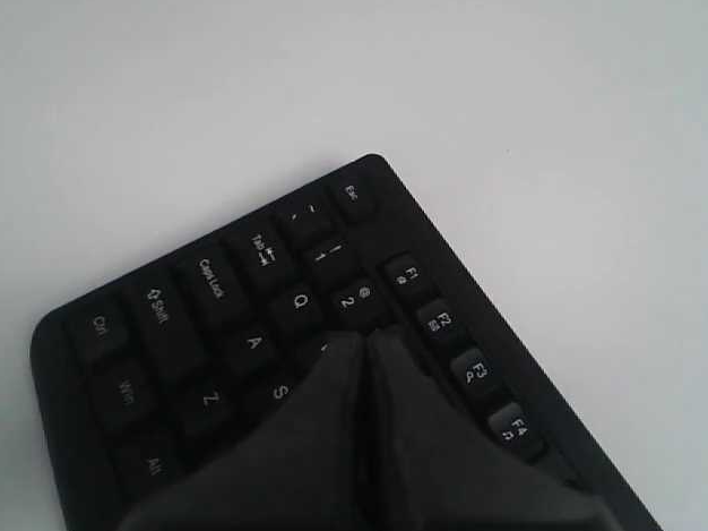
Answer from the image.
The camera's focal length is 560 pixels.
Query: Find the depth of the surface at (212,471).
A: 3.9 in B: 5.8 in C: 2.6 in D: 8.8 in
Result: C
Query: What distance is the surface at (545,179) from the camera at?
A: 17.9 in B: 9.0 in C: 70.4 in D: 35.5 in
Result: B
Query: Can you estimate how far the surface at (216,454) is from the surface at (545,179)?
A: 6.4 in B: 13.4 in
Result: A
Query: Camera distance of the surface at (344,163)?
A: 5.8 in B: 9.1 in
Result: B
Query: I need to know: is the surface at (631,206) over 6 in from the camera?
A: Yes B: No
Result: A
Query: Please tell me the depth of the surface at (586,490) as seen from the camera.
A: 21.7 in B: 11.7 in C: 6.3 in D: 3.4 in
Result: C
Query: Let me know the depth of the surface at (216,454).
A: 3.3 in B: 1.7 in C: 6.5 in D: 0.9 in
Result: C
